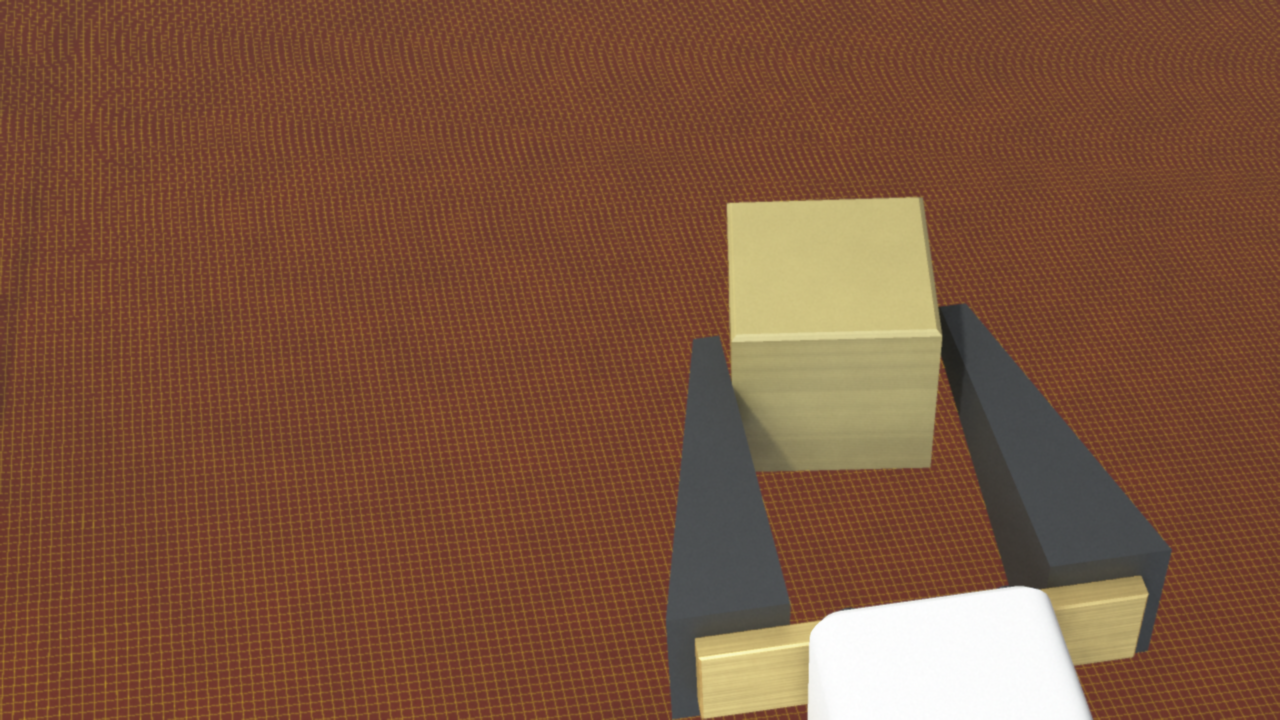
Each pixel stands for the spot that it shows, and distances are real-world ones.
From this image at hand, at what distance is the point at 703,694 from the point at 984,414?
0.097 m

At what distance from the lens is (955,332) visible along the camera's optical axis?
0.477m

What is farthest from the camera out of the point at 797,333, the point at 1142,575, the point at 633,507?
the point at 633,507

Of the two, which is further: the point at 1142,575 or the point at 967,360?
the point at 967,360

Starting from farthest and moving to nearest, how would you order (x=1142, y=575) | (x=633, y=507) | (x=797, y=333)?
(x=633, y=507)
(x=797, y=333)
(x=1142, y=575)

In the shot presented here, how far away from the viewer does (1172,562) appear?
1.762 metres

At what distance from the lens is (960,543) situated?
5.775 feet

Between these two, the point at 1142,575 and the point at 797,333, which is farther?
the point at 797,333

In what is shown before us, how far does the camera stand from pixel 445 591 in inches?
65.74

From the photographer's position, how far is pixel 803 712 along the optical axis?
159.7 cm

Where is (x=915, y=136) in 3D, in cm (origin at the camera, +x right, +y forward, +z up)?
(32.6, 226.5, 26.4)

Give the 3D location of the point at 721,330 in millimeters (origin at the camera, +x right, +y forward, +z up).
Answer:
(84, 1967, 30)

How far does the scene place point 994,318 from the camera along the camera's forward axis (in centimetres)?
201.5

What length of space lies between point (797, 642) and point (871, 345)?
82 millimetres

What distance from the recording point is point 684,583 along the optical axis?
1.362ft

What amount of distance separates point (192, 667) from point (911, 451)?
47.58 inches

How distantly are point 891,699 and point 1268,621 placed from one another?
4.711 feet

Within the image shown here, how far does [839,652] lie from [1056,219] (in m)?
1.830

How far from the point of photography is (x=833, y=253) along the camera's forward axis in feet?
1.557

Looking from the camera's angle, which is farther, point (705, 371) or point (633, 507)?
point (633, 507)

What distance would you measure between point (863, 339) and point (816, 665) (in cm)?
9.1

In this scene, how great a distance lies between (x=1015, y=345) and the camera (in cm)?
198.4

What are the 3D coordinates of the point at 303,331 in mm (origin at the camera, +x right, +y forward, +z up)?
(-337, 1918, 29)
